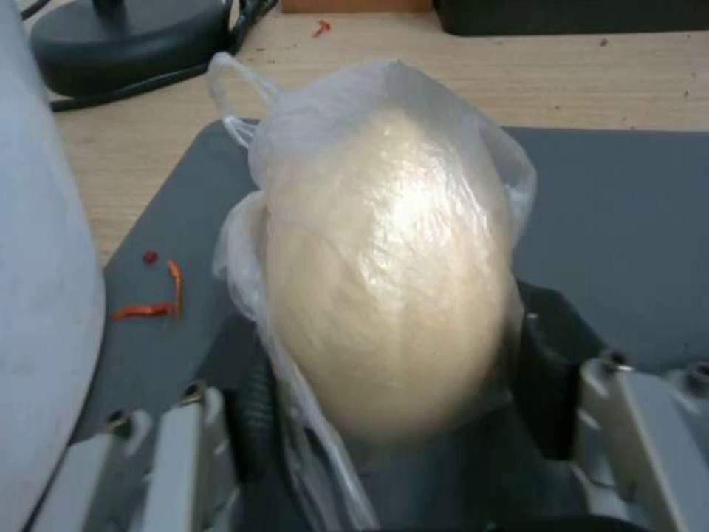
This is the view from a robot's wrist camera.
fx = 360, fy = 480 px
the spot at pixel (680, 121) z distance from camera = 0.234 m
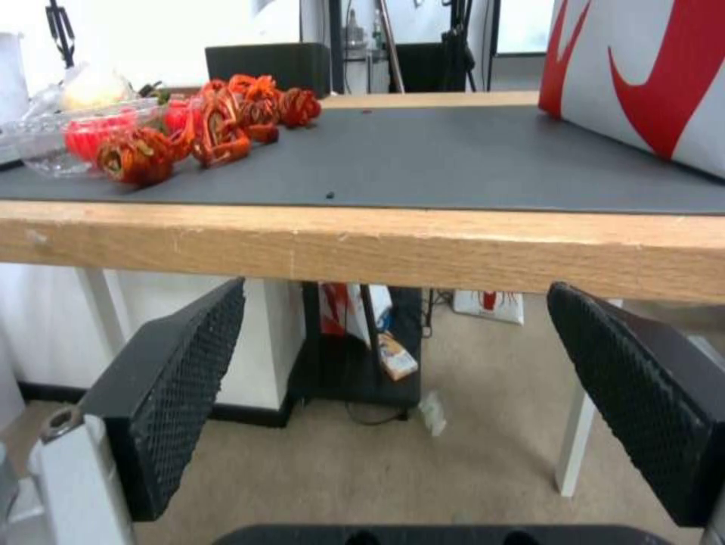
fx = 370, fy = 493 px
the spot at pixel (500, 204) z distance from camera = 0.203 m
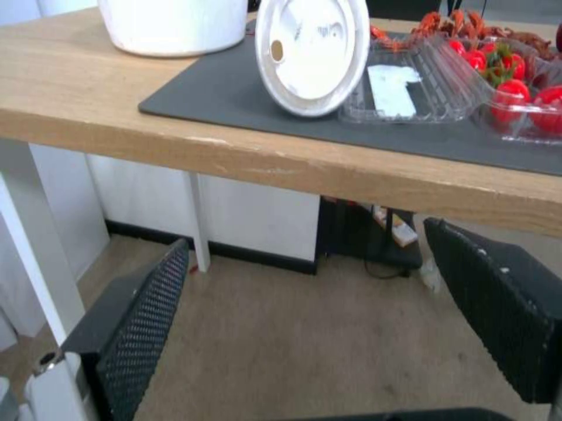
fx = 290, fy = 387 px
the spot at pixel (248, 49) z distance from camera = 0.401 m
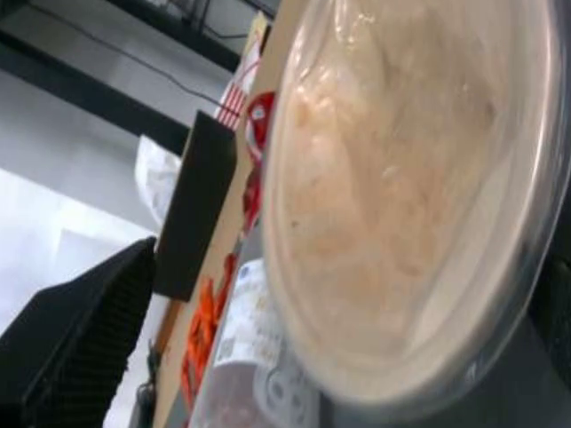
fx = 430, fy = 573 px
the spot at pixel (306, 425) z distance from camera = 0.220 m
